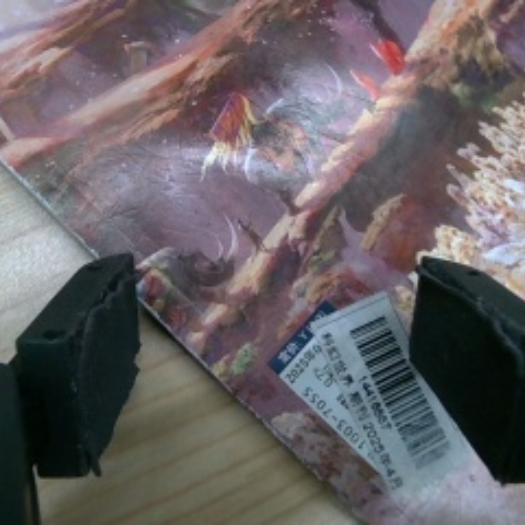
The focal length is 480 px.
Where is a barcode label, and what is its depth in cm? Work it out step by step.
Position in the image: (372, 383)
Edge pixels: (345, 309), (431, 479)
Apparent size = √((431 − 345)² + (479 − 309)²) = 191 px
Actual size ≈ 4.1 cm
Depth = focal length × actual size / apparent size = 480 × 4.1 / 191 = 10.3 cm
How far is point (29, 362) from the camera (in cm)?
6.4
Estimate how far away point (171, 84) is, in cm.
12.4
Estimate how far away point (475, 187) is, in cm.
12.2
